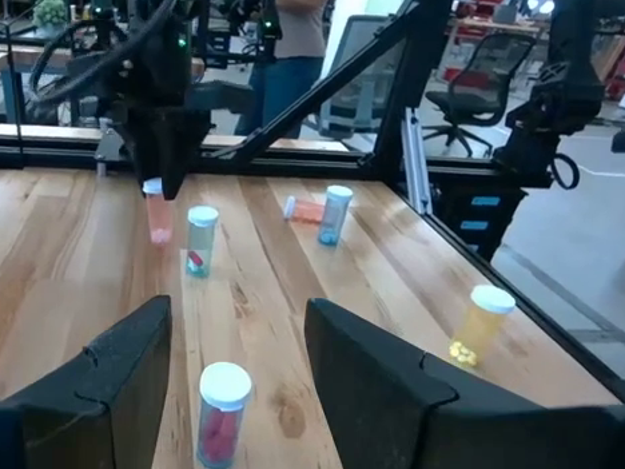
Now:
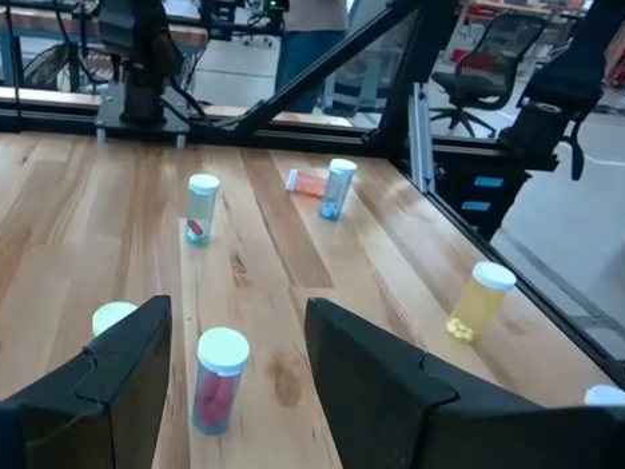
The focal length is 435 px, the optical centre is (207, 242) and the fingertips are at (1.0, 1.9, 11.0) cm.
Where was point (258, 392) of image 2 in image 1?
[262, 424]
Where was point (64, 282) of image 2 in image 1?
[67, 318]
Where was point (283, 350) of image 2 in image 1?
[286, 382]
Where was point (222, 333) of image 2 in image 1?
[224, 368]
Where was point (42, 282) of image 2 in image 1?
[44, 319]
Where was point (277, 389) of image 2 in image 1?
[281, 421]
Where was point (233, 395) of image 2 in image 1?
[237, 430]
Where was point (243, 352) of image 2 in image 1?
[245, 386]
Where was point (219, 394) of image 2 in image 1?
[223, 430]
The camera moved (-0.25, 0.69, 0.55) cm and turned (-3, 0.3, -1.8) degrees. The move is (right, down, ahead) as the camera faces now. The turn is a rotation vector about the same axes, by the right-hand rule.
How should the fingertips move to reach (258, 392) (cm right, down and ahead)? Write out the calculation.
Match in image 1: (262, 424)
Lens distortion: small
Without the rotation = (262, 424) rotated by (3, -0.3, 1.8) degrees = (253, 399)
Shift in y = 399 − 392 = 7 px, too small to triangulate
Depth by eye ≈ 27.3 cm
Right of the camera = (x − centre x) × depth ÷ focal length = (258 − 207) × 27.3 ÷ 435 = 3.2 cm
Down from the camera = (y − centre y) × depth ÷ focal length = (392 − 242) × 27.3 ÷ 435 = 9.4 cm
From the fingertips = (right, down, depth) − fingertips = (3.2, 9.4, 27.3) − (1.0, 1.9, 11.0) = (2.2, 7.5, 16.3) cm
If I closed now, would that point be between the fingertips? no
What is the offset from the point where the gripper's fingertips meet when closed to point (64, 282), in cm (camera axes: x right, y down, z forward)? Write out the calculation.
Match in image 1: (67, 318)
Lens distortion: small
Without the rotation = (67, 318) rotated by (3, -0.3, 1.8) degrees = (64, 290)
Shift in y = 290 − 282 = 8 px, too small to triangulate
Depth by eye ≈ 33.8 cm
Right of the camera = (x − centre x) × depth ÷ focal length = (64 − 207) × 33.8 ÷ 435 = -11.1 cm
Down from the camera = (y − centre y) × depth ÷ focal length = (282 − 242) × 33.8 ÷ 435 = 3.1 cm
From the fingertips = (right, down, depth) − fingertips = (-11.1, 3.1, 33.8) − (1.0, 1.9, 11.0) = (-12.1, 1.2, 22.8) cm
If I closed now, would that point be between the fingertips? no
